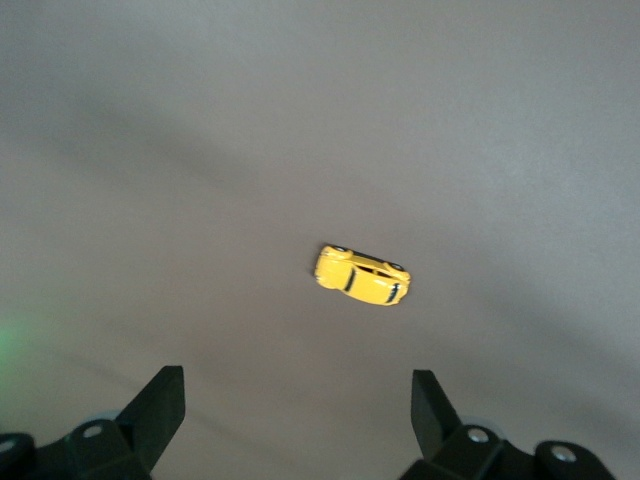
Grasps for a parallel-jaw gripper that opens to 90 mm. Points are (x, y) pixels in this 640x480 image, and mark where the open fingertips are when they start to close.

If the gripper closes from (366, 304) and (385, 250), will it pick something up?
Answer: Yes

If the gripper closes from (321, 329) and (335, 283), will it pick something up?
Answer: No

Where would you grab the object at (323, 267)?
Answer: [[355, 301], [367, 245]]

